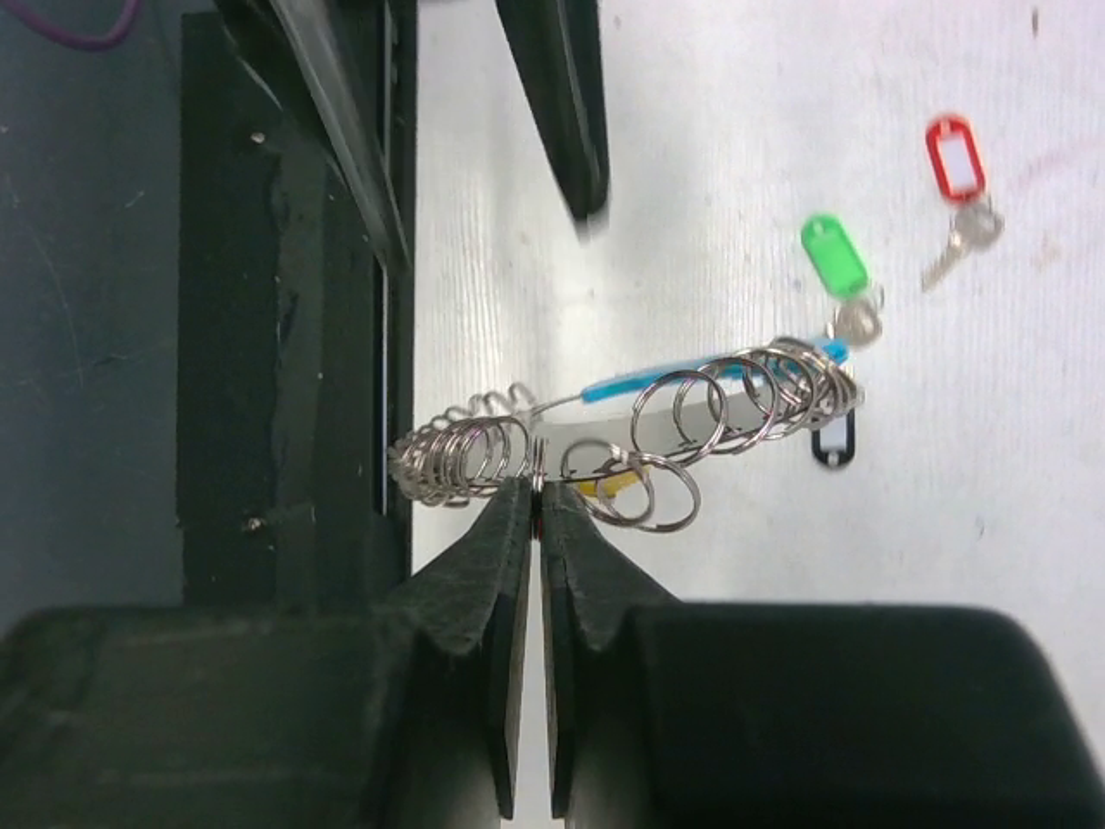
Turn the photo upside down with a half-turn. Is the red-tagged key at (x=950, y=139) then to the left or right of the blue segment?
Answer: left
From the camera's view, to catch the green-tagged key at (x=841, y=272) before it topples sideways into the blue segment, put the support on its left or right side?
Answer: left
